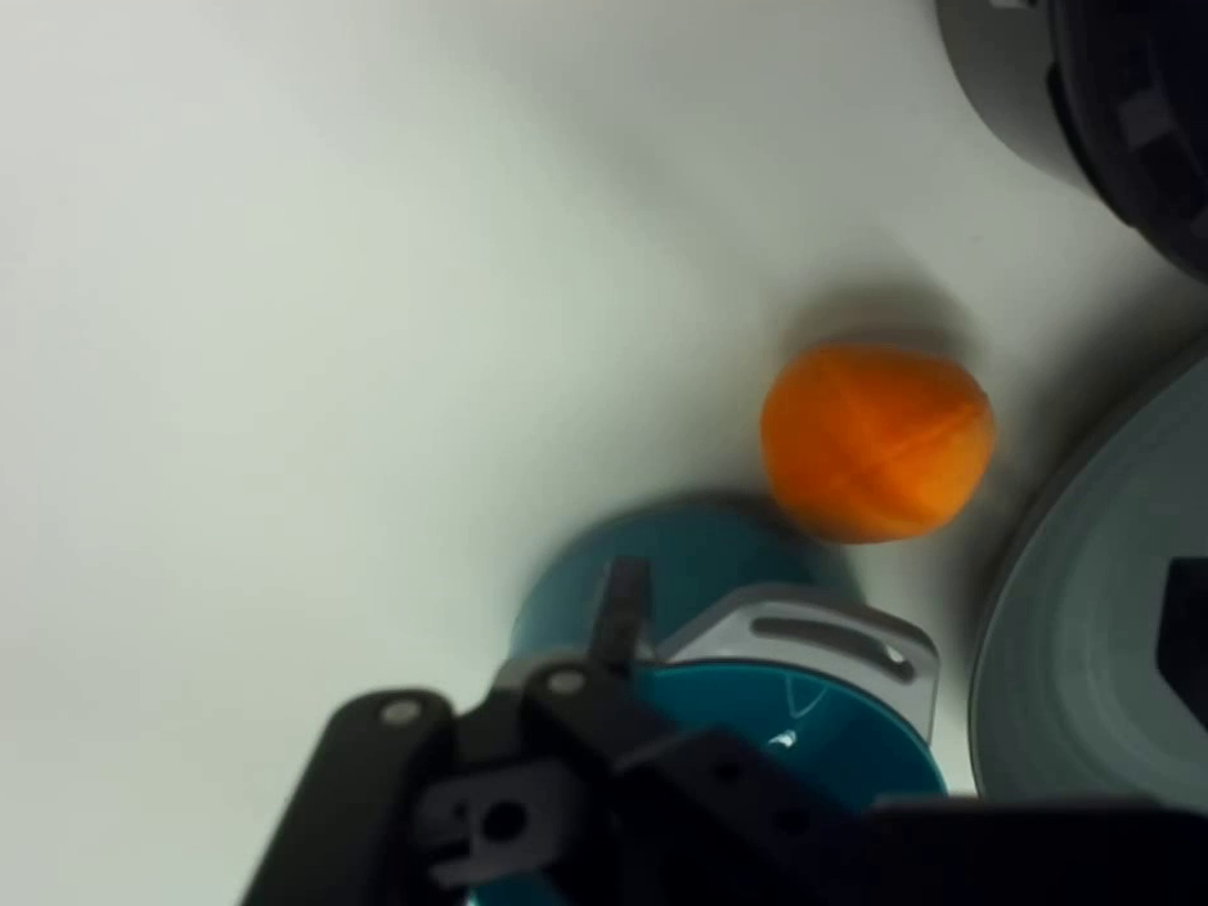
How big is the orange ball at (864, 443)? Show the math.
Actual span ≈ 5.8 cm
Endpoints: (762, 443), (993, 443)
Span in pixels = 993 - 762 = 231 px
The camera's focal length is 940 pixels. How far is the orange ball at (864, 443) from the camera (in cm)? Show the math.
Depth = focal length × actual span / span in pixels = 940 × 5.8 / 231 = 23.6 cm
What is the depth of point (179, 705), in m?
0.299
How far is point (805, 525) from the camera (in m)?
0.254
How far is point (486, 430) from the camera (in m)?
0.263
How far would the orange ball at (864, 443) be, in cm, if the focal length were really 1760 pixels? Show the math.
Depth = focal length × actual span / span in pixels = 1760 × 5.8 / 231 = 44.2 cm
